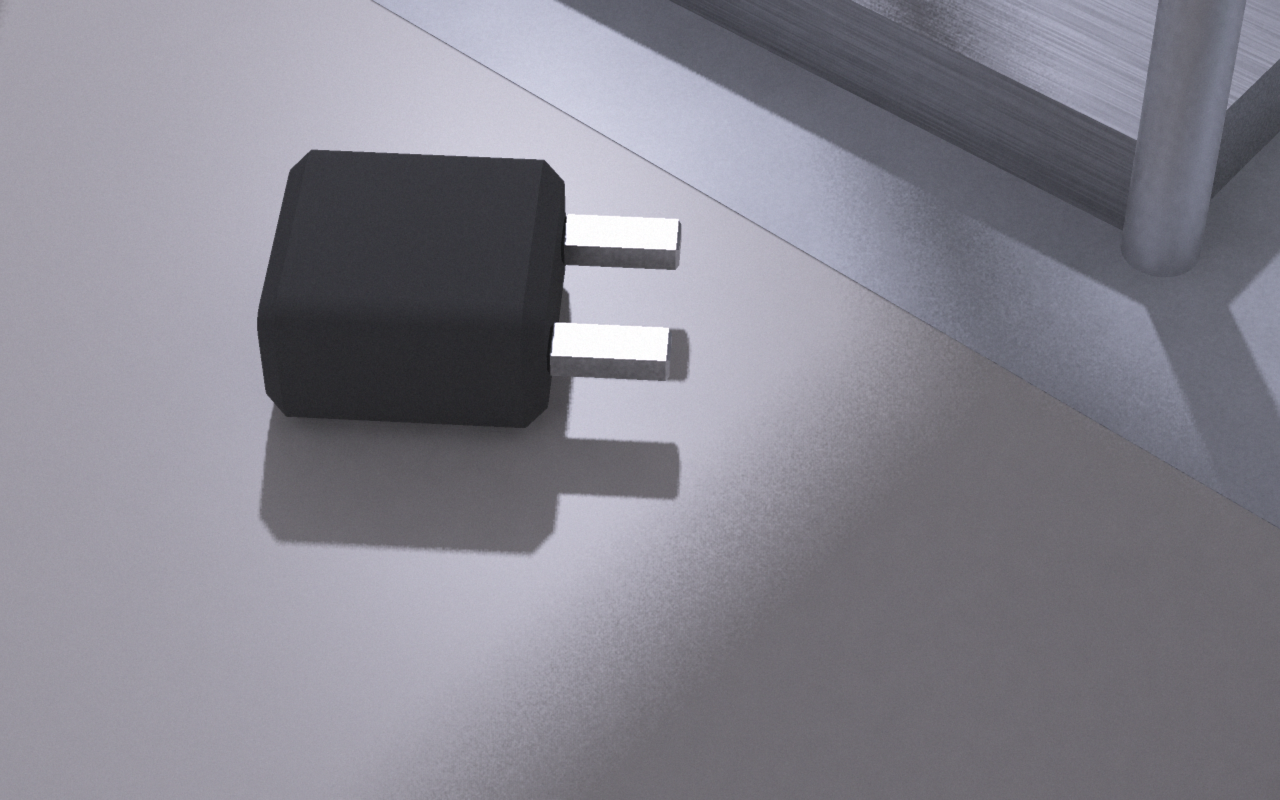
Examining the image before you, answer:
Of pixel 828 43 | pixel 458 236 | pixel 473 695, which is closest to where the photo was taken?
pixel 473 695

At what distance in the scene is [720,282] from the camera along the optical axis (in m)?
0.43

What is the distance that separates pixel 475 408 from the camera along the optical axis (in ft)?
1.33

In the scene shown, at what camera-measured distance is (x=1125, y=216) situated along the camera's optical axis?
433 millimetres

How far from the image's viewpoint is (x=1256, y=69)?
43.8 centimetres

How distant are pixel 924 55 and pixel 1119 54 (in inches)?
1.14

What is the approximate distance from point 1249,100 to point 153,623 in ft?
0.58

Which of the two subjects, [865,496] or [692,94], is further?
[692,94]

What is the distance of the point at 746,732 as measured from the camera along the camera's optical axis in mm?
376

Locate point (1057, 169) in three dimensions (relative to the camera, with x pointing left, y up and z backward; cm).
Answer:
(-6.2, 3.4, -44.1)

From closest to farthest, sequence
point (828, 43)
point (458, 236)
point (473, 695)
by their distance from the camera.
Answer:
point (473, 695), point (458, 236), point (828, 43)

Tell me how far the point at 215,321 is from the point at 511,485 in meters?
0.05

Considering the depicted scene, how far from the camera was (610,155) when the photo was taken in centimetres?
45.2

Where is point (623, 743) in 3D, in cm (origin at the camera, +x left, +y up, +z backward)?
(0.2, -4.3, -37.5)

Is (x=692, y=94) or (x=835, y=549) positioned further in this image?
(x=692, y=94)

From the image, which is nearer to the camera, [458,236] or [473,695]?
[473,695]

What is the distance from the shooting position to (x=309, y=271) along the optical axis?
403 mm

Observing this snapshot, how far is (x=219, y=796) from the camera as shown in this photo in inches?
14.54

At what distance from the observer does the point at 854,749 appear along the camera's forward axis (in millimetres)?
374

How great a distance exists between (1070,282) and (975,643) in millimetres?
70

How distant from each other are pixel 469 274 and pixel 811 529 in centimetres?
5.8

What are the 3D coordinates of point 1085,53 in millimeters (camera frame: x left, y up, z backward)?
(-66, 51, -440)

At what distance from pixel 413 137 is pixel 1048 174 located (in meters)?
0.10
